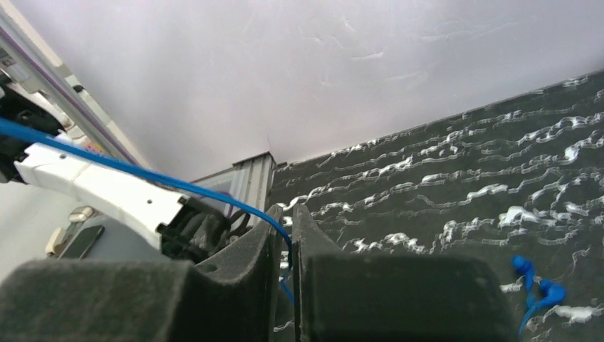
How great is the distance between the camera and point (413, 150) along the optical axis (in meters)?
0.552

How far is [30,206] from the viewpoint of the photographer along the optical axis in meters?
2.007

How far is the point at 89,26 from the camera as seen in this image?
0.545m

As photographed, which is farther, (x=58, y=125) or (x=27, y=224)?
(x=27, y=224)

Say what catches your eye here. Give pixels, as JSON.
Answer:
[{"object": "blue cable", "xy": [142, 174]}]

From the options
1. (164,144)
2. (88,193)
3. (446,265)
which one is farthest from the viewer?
(164,144)

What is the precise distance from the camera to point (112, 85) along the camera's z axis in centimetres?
61.3

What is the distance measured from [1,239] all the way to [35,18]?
1929 millimetres

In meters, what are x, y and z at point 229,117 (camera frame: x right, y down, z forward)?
(-0.155, -0.121, 0.658)

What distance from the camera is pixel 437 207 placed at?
1.448 feet

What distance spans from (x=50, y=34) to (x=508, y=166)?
803mm

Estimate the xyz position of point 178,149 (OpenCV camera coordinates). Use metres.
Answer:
(-0.286, -0.057, 0.710)

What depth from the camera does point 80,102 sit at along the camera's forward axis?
0.605 m

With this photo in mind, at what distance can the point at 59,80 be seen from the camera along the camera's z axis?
0.574m

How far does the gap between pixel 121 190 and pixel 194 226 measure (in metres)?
0.100

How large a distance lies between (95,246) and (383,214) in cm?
65.1

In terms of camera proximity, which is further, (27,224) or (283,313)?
(27,224)

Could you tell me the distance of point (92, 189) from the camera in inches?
14.54
